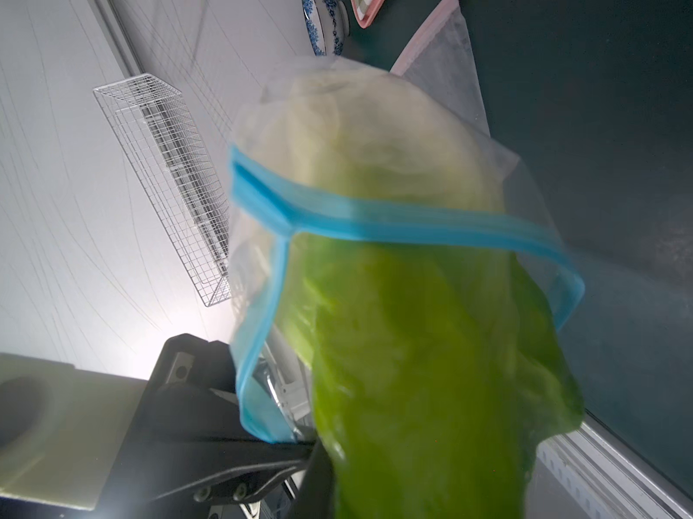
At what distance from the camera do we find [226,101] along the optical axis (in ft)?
2.052

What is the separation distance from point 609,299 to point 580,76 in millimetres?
142

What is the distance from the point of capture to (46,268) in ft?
2.107

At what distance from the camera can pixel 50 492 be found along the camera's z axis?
12.8 centimetres

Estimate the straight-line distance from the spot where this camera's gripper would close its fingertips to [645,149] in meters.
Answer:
0.198

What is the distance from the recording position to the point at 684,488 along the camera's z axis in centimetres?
19.5

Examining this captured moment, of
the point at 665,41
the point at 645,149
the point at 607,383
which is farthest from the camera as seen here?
the point at 607,383

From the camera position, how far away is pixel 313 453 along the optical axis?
77 millimetres

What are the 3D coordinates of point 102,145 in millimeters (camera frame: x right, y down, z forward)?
(-495, -217, 611)

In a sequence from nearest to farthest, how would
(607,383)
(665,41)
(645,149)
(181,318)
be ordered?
(665,41) < (645,149) < (607,383) < (181,318)

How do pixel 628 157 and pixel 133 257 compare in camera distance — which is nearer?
pixel 628 157

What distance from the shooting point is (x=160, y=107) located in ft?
1.984

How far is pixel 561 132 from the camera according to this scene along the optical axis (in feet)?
0.636

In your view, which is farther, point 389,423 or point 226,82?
point 226,82

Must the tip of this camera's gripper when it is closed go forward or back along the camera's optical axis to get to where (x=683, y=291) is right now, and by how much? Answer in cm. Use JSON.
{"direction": "forward", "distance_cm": 6.0}

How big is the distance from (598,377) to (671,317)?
0.091 m

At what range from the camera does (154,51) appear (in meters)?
0.583

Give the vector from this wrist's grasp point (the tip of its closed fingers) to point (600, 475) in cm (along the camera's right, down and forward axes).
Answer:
(23.6, 14.2, 17.3)

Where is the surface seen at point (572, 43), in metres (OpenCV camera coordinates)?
(0.137, -0.123, 0.168)

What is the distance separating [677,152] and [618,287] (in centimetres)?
8.9

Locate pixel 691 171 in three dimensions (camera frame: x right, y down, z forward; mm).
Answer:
(171, -41, 136)

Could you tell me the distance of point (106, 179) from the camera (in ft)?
2.057

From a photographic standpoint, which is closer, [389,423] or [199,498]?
[389,423]

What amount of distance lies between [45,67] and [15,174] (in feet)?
0.663

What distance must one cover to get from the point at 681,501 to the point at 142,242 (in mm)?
854

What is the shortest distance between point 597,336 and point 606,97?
6.46 inches

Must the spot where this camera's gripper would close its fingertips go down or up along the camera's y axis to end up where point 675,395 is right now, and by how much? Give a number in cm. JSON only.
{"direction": "down", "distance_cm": 3.4}
